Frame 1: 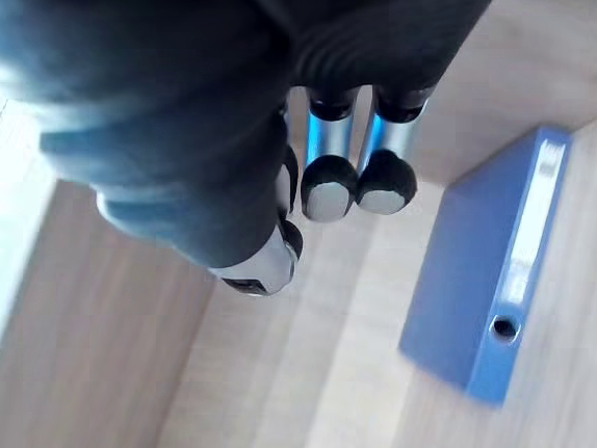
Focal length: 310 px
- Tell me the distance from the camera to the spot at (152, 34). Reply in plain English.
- The depth of the spot at (152, 34) is 1.6 inches.
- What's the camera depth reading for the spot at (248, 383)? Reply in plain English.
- In camera coordinates, the spot at (248, 383) has a depth of 18.7 inches.
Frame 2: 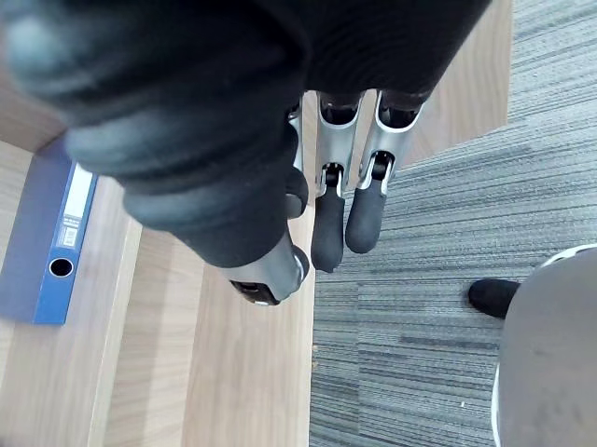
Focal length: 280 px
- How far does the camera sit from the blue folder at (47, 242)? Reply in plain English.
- In camera coordinates, the blue folder at (47, 242) has a depth of 14.8 inches.
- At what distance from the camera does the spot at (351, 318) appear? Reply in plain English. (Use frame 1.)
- The z-distance from the camera to the spot at (351, 318) is 19.7 inches.
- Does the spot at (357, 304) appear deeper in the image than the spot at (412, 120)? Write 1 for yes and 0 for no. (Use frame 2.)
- 1
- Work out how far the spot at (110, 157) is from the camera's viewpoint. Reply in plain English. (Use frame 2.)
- The distance from the camera to the spot at (110, 157) comes out to 1.8 inches.
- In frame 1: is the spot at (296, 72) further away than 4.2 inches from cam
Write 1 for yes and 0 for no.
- 0
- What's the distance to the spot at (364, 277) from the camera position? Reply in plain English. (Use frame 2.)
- The camera sees the spot at (364, 277) at a depth of 25.3 inches.
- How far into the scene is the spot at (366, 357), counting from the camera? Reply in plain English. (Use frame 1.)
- The spot at (366, 357) appears at a camera distance of 19.3 inches.
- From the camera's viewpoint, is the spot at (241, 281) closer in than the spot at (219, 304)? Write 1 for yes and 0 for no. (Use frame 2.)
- 1
